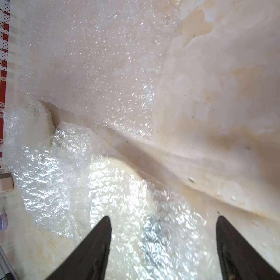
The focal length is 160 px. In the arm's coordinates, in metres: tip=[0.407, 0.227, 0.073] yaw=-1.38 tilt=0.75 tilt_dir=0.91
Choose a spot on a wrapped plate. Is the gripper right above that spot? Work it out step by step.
Wrapped plate: pixel (130, 194)
Going straight down, the gripper lands at: (196, 200)
Offset right in the picture ≈ -0.057 m
Offset up in the picture ≈ 0.003 m
Picture right, in the arm's axes = (cos(yaw), sin(yaw)) = (cos(-1.38), sin(-1.38)) = (0.190, -0.982)
Picture up, in the arm's axes = (-sin(yaw), cos(yaw)) = (0.982, 0.190)
Move = offset right × picture right + offset up × picture up = -0.057 × (0.190, -0.982) + 0.003 × (0.982, 0.190) = (-0.008, 0.057) m
Target = tip + move = (0.407, 0.227) + (-0.008, 0.057) = (0.399, 0.284) m
Length of the move = √((-0.008)² + 0.057²) = 0.058 m
Lined up (within 0.02 m)? 0.058 ≥ 0.02, so no
